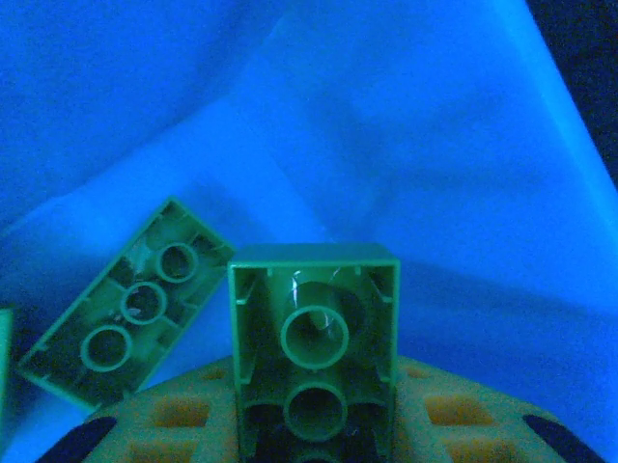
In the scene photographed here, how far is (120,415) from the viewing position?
0.208ft

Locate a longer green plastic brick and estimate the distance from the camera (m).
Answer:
[126,318], 0.116 m

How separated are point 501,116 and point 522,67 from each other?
1.2 cm

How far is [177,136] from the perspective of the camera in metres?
0.148

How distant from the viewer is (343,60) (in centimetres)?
10.8

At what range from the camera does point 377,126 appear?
0.117 m

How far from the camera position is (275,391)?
7.8 cm

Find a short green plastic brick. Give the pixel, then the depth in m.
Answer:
[314, 328], 0.088 m

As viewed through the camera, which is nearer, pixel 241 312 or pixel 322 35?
pixel 241 312

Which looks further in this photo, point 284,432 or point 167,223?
point 167,223

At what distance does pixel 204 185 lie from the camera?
152 millimetres

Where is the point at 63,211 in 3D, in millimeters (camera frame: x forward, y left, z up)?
(126, 83, 8)

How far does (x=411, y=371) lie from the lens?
0.080 m

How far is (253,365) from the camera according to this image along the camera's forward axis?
0.081 m

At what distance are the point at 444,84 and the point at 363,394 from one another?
7.7 centimetres

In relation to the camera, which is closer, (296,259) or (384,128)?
(296,259)

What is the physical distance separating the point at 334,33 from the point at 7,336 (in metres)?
0.116

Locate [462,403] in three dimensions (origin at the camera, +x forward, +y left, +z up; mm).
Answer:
(70, -28, -31)

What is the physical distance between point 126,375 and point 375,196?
4.03 inches
